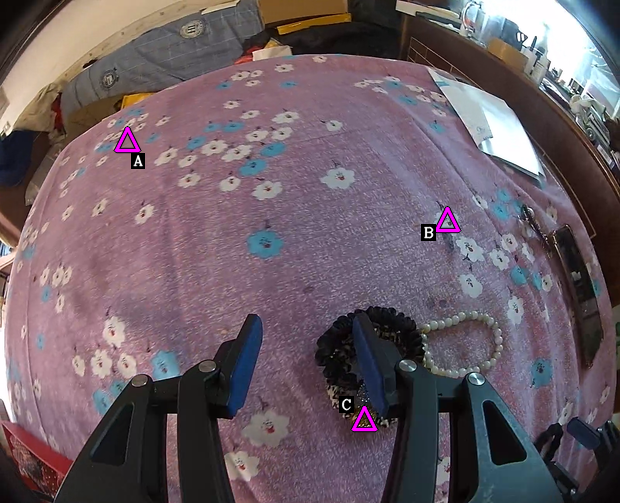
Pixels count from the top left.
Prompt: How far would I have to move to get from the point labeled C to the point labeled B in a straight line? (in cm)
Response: approximately 15.0 cm

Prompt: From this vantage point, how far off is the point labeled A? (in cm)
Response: approximately 22.1 cm

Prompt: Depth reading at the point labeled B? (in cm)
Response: approximately 16.0 cm

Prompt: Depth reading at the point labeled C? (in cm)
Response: approximately 10.3 cm

